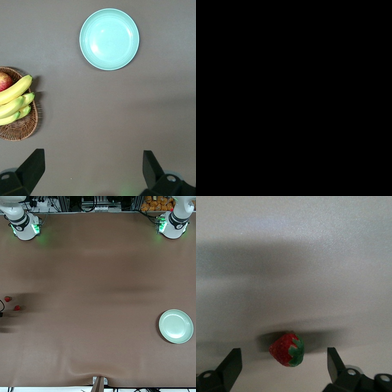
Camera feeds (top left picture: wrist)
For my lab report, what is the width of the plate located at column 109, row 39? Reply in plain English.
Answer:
The estimated width of the plate located at column 109, row 39 is 19.9 centimeters.
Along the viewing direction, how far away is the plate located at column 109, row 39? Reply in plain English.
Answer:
The picture puts the plate located at column 109, row 39 at a depth of 57.4 centimeters.
